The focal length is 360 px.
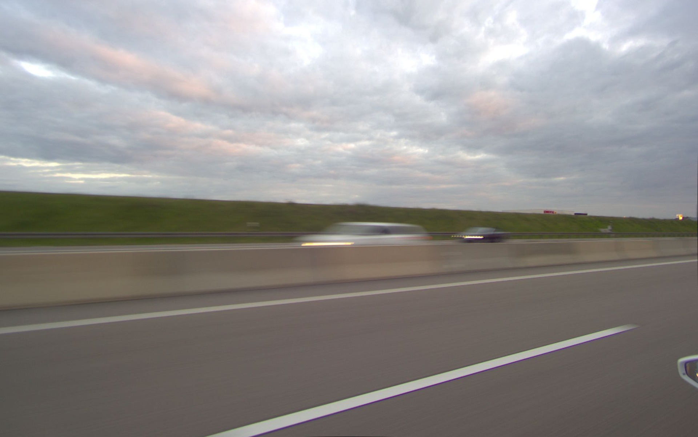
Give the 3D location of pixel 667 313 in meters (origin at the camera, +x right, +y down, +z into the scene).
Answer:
(5.45, 1.53, 6.18)

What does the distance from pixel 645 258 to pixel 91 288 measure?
19.8 meters

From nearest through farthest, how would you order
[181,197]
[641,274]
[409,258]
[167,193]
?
[409,258]
[641,274]
[167,193]
[181,197]

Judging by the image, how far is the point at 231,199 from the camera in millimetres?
32449

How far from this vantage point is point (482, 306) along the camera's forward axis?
21.1ft

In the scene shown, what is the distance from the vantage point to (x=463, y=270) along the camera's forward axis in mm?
10359

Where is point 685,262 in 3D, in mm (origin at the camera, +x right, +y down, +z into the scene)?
(13493, 1615, 14492)

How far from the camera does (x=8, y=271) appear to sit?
5632 mm

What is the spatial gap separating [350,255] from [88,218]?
24.1m

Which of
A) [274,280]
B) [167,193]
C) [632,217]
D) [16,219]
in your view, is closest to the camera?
[274,280]

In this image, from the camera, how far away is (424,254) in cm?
995

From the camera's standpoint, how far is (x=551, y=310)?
6.20 meters

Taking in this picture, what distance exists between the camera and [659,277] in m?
10.4

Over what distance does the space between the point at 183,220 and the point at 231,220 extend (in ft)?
11.9

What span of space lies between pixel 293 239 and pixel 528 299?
24060 millimetres

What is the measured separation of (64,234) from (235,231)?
35.4 ft

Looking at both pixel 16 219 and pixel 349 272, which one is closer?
pixel 349 272

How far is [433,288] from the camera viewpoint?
313 inches

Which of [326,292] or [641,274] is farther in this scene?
[641,274]

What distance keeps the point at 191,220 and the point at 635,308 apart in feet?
91.4

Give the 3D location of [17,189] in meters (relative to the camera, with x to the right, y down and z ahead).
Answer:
(-23.55, -2.14, 25.27)

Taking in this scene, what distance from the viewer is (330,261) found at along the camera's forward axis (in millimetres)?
8462

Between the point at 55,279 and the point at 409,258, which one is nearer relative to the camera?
the point at 55,279
